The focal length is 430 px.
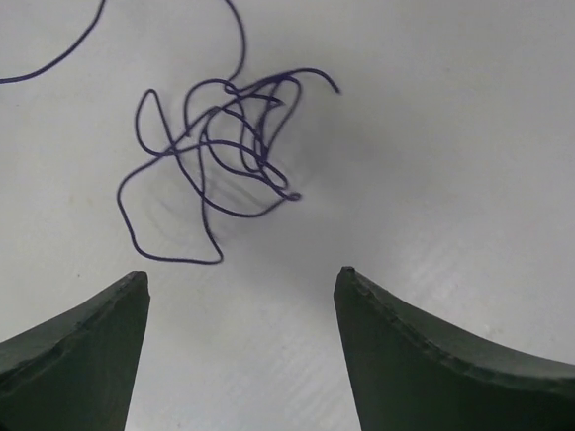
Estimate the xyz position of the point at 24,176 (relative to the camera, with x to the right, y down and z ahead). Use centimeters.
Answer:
(-15.0, -2.2, 23.0)

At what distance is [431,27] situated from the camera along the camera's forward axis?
0.658 feet

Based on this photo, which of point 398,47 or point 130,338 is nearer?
point 130,338

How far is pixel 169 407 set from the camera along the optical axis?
226 millimetres

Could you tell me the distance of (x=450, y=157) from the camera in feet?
0.663

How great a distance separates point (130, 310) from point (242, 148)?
0.114m

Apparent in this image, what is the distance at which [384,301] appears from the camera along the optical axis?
0.367ft

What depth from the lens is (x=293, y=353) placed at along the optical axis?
0.708ft

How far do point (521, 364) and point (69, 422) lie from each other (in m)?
0.082

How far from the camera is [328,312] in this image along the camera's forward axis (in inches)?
8.36

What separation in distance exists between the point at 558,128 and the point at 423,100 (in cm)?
5.7

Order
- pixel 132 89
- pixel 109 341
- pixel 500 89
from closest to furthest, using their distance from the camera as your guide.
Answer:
pixel 109 341 < pixel 500 89 < pixel 132 89

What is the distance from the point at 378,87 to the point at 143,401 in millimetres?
205

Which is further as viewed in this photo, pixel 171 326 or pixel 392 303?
pixel 171 326

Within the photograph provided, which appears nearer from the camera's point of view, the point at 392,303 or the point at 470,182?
the point at 392,303

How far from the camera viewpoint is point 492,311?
0.203 m

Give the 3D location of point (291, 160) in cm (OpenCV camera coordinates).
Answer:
(0.1, -2.7, 21.1)

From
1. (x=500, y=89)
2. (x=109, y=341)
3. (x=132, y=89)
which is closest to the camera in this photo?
(x=109, y=341)

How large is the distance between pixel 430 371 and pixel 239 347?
0.156 meters

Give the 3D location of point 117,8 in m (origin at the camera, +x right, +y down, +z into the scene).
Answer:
(-0.090, -0.109, 0.218)

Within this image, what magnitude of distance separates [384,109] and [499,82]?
49 millimetres

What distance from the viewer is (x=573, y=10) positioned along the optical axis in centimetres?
19.4

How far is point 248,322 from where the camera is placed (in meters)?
0.218
